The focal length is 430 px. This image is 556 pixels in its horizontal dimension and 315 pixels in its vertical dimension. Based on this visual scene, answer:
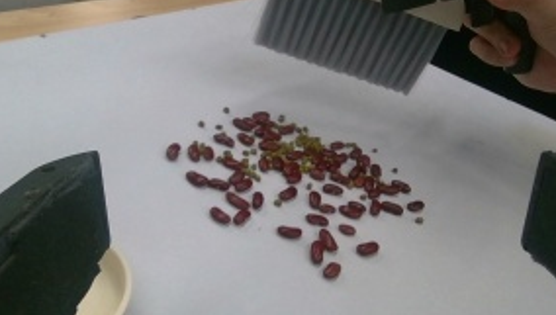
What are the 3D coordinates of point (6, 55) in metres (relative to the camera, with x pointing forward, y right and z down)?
(0.348, -0.226, -0.085)

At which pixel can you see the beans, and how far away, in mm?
(290, 192), 298 mm

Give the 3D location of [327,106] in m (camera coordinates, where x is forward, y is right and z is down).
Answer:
(0.419, 0.049, -0.050)

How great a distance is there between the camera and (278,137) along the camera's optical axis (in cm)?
35.0

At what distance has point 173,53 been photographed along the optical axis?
1.398 ft

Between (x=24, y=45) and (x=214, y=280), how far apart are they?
286mm

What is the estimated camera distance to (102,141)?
0.969 ft

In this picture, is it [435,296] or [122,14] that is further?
[122,14]

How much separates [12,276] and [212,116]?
30.1cm

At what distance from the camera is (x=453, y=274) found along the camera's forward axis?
281mm

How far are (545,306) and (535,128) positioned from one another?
29.1 cm

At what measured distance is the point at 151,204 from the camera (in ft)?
0.859

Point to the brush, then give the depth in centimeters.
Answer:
[351,28], 35.2 centimeters

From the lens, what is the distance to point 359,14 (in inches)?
13.68

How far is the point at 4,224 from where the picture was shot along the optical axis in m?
0.061

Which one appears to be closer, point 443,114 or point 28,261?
point 28,261

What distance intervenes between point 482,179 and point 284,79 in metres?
0.212

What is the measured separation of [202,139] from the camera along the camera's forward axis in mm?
326

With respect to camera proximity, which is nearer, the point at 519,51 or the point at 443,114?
the point at 519,51
